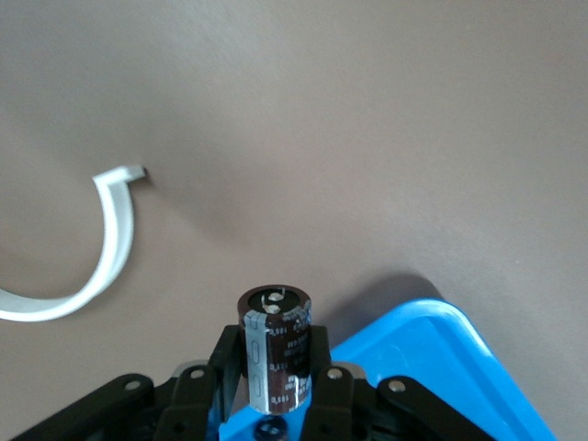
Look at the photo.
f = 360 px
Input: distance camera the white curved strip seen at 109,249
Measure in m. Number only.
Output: 0.258
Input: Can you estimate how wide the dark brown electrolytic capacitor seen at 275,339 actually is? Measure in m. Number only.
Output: 0.025
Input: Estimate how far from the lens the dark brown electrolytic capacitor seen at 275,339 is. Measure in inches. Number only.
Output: 5.2
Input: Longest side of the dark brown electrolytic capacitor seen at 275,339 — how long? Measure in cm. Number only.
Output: 5.1
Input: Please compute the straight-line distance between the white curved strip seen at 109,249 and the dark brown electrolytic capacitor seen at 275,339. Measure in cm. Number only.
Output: 18.1
